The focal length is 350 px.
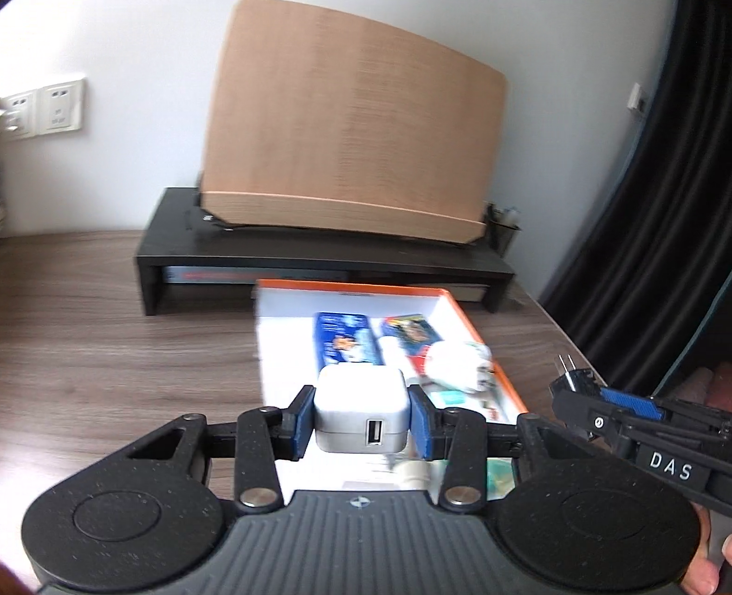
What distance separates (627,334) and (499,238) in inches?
17.70

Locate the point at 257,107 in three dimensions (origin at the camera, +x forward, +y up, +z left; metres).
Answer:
(0.328, 0.212, 0.118)

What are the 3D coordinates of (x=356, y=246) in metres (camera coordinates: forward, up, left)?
(0.403, 0.059, 0.011)

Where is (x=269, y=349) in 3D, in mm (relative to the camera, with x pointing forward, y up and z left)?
(338, -52, 97)

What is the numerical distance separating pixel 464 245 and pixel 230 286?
332 mm

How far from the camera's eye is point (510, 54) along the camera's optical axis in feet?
1.544

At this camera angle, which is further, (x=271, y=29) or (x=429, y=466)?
(x=271, y=29)

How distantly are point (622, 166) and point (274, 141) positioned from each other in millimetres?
913

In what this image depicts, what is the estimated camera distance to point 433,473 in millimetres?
215

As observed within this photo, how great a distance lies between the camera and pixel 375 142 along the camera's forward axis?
395 mm

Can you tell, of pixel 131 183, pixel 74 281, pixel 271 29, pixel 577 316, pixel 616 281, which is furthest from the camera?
pixel 577 316

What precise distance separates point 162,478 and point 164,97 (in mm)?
506

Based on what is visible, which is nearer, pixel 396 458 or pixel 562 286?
pixel 396 458

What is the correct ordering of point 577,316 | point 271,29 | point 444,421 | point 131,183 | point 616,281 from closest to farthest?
1. point 444,421
2. point 271,29
3. point 131,183
4. point 616,281
5. point 577,316

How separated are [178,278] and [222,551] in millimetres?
396

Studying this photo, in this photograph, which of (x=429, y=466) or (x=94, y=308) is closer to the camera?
(x=429, y=466)

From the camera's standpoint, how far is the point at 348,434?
12.9 cm

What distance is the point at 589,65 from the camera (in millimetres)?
510

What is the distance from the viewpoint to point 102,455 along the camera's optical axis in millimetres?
192

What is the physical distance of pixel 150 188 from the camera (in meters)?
0.433

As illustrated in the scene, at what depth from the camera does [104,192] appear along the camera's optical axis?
403 mm

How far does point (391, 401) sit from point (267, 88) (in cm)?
35.5

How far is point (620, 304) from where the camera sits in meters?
0.685
